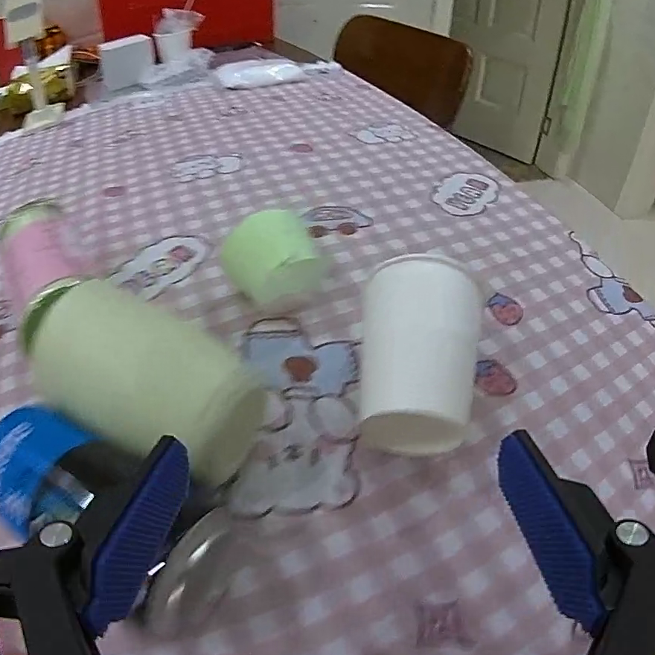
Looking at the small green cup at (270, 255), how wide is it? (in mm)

approximately 65 millimetres

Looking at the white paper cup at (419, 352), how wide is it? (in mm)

approximately 58 millimetres

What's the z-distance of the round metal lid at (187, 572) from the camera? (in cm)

approximately 13.4 centimetres

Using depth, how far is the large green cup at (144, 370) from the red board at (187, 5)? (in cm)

approximately 87.0 centimetres

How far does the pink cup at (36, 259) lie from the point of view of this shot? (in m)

approximately 0.242 metres

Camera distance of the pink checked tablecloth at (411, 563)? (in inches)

approximately 7.6 inches

